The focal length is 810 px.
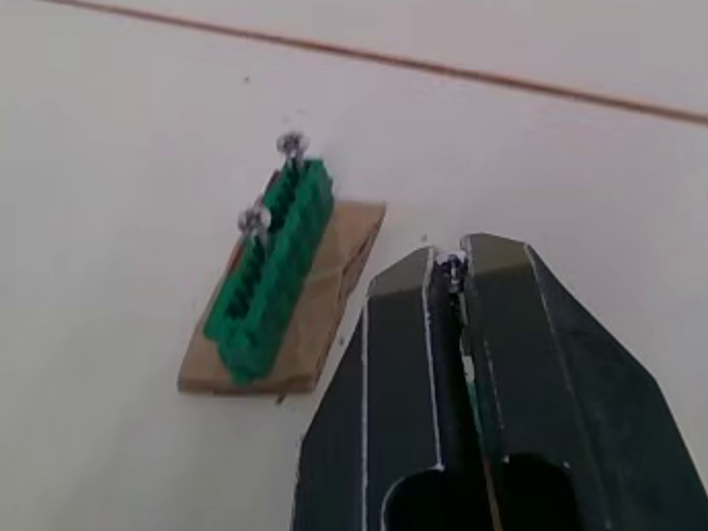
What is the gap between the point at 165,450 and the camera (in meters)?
0.147

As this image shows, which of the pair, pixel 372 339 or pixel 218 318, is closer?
pixel 372 339

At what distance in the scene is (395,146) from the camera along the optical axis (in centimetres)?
18.5

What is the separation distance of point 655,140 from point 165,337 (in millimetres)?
114

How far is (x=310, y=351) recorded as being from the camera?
15.1 centimetres

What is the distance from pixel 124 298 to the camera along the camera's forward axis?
0.562 feet

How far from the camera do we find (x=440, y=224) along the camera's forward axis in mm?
169

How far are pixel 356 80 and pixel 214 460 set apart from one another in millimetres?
103

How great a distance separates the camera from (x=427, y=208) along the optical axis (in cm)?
17.2

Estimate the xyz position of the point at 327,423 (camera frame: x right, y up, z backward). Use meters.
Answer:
(-0.002, -0.014, -0.074)

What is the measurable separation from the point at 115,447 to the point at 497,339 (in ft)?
0.319

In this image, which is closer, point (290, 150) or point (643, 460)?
point (643, 460)

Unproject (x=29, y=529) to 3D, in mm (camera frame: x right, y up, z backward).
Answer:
(-56, -45, -141)

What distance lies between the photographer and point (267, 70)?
0.688 feet

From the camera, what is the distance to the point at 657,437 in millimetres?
66

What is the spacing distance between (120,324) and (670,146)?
0.408 ft

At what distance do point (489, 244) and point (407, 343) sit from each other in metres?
0.024

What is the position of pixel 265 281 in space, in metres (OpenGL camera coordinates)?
(-0.016, -0.003, -0.148)

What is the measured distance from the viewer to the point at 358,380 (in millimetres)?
77

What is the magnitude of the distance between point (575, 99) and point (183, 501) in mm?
125
